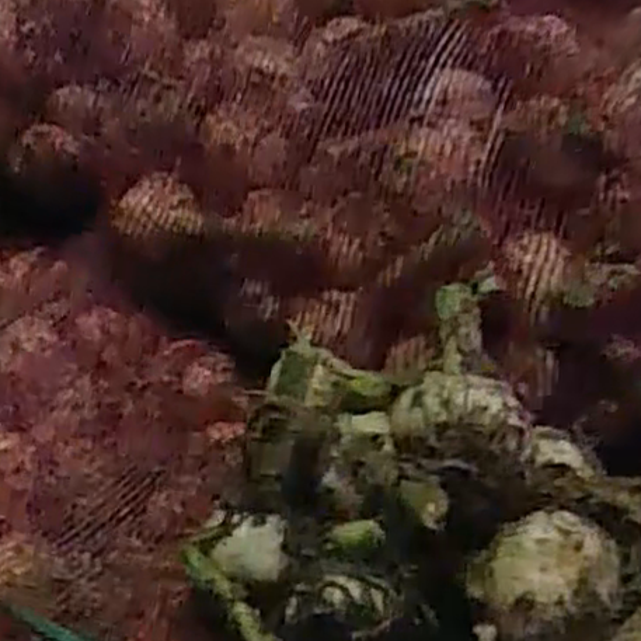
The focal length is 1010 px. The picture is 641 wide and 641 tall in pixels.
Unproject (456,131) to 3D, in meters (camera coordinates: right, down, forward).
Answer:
(0.077, -0.108, 0.591)

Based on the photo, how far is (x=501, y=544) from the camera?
40.7cm

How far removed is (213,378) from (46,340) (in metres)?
0.11

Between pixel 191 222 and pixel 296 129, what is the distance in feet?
0.30

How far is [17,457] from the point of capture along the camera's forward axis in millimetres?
574

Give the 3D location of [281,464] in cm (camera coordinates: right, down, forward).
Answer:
(-1.9, 7.1, 48.8)

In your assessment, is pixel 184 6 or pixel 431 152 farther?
pixel 184 6

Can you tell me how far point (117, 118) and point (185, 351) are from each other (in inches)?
6.78

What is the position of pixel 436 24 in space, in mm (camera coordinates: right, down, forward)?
(68, -173, 610)

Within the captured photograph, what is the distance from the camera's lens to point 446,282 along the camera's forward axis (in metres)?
0.54

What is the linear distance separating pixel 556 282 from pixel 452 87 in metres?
0.14

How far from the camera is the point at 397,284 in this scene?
1.827 ft

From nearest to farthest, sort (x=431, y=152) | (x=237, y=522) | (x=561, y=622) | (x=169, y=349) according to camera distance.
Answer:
(x=561, y=622) < (x=237, y=522) < (x=431, y=152) < (x=169, y=349)

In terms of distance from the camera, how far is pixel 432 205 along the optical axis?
0.57 metres

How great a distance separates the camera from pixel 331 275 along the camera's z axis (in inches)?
23.05

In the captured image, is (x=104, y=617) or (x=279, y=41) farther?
(x=279, y=41)

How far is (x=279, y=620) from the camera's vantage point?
0.46 m

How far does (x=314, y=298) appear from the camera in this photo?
0.59m

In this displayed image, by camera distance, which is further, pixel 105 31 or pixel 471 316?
pixel 105 31

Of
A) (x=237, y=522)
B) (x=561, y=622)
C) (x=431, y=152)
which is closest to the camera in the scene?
(x=561, y=622)

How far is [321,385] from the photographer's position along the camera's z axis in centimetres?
52.2

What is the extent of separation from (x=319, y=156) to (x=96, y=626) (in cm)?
29.4

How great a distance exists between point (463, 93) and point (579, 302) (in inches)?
5.66
